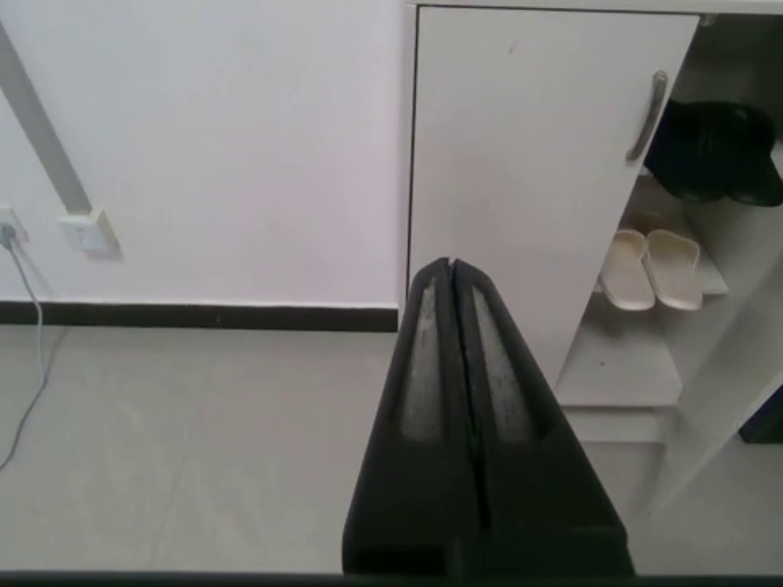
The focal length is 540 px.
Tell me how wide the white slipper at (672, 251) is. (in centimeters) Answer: 9.0 cm
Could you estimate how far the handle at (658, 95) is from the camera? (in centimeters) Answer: 57.8 cm
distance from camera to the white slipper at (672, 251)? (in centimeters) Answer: 95.2 cm
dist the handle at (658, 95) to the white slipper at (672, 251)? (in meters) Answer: 0.448 m
